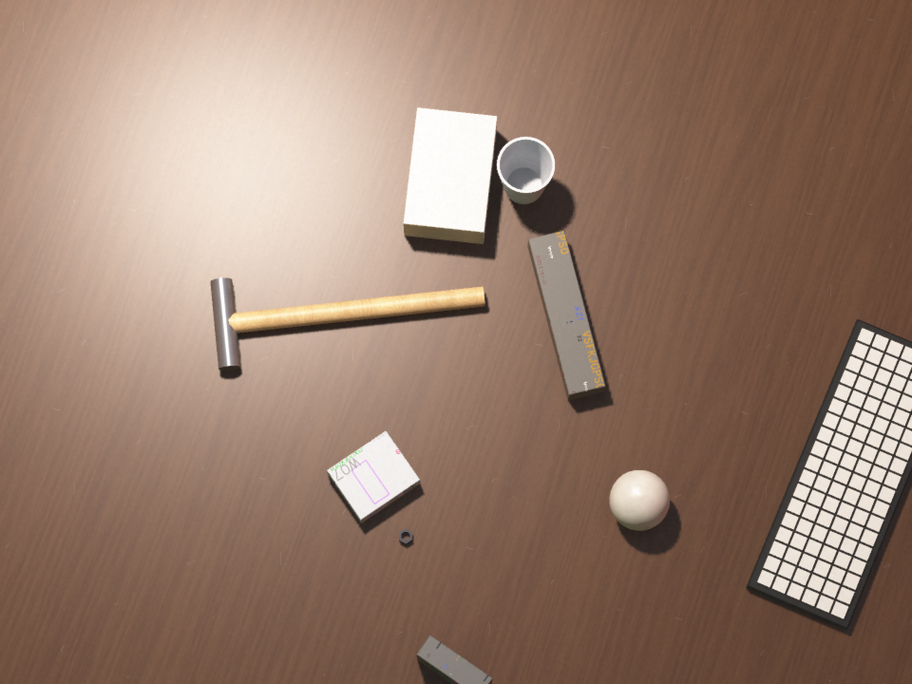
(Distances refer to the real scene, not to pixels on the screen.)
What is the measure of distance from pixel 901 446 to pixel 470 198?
0.601 meters

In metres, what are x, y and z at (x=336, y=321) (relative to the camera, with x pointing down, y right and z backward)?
(-0.025, -0.145, -3.410)

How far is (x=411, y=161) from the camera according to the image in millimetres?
3406

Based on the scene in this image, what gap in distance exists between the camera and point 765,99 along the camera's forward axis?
3.486 meters

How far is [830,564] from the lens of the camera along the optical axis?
335.0cm

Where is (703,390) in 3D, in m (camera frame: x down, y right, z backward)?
(0.060, 0.302, -3.408)

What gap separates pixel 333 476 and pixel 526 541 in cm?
24.5

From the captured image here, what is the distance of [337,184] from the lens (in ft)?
11.358

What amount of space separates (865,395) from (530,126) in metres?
0.531

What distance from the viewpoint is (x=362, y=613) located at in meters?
3.351

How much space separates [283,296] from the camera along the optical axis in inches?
135.12

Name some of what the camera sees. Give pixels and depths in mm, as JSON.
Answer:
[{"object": "ball", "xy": [639, 500], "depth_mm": 3307}, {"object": "box", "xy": [450, 664], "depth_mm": 3270}]

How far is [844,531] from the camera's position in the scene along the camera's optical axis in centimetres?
335.5

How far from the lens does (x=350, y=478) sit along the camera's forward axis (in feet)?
11.016

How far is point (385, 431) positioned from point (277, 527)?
174 mm
